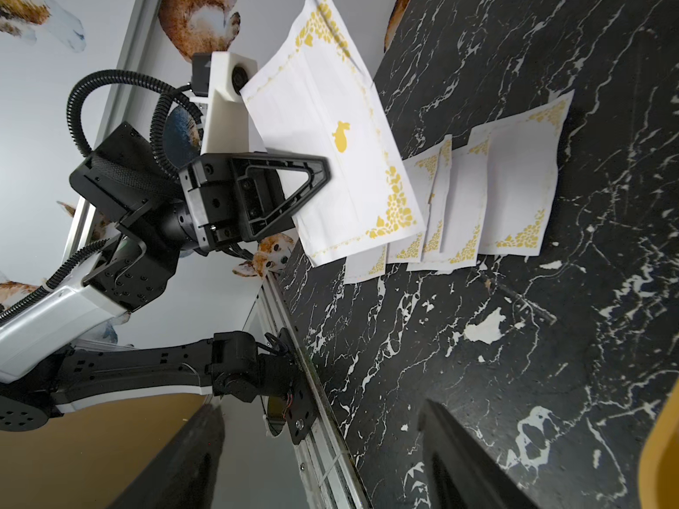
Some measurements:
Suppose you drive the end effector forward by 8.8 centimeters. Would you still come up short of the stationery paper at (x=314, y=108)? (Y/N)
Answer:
Y
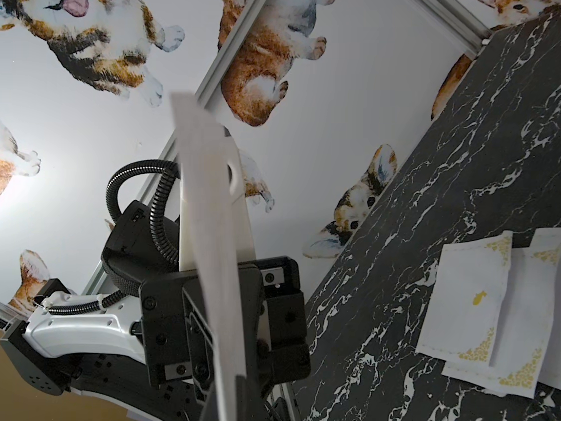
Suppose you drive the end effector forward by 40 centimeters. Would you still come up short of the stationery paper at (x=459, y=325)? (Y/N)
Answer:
N
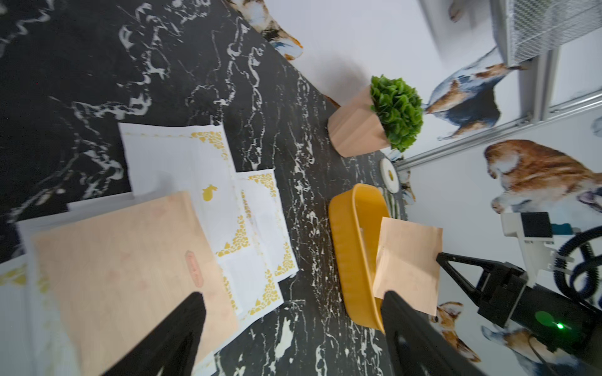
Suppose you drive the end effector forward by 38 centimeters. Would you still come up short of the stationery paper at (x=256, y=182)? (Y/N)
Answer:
N
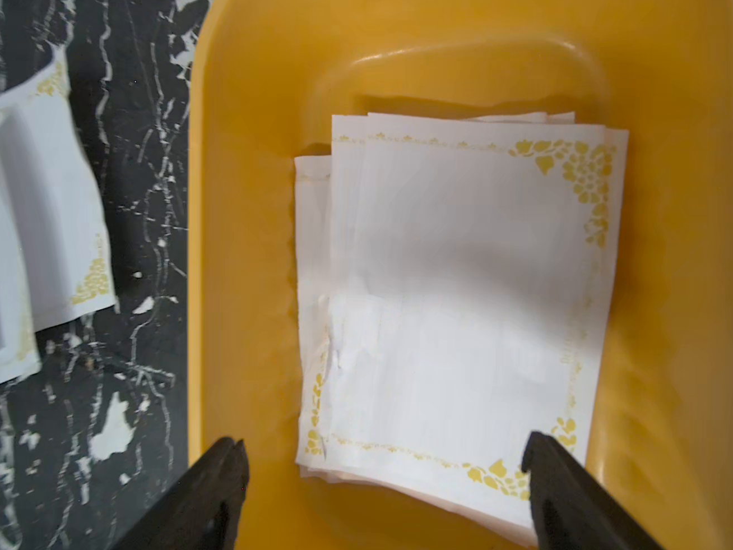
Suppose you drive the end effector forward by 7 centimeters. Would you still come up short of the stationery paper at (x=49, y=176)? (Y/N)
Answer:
Y
